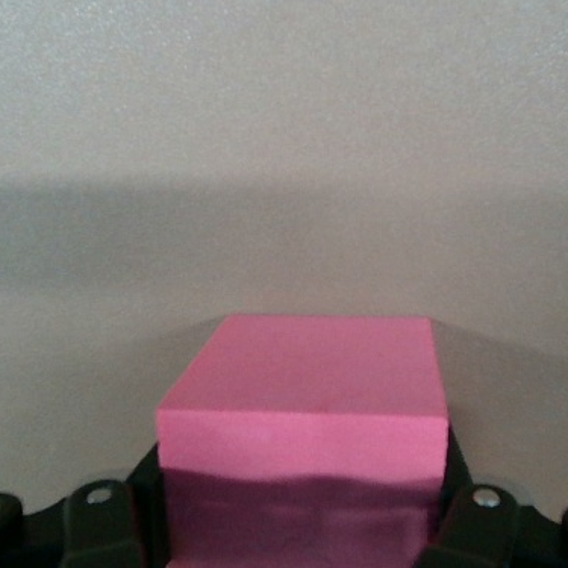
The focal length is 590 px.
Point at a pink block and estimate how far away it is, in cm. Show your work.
Location: (303, 426)
Edges: (159, 454), (444, 454)
Apparent span = 444 - 159 = 285 px
True span ≈ 5.8 cm
Depth = focal length × true span / apparent span = 590 × 5.8 / 285 = 12.0 cm
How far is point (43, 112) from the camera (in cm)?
16.6
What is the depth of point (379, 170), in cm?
16.3
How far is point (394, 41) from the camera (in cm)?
15.6
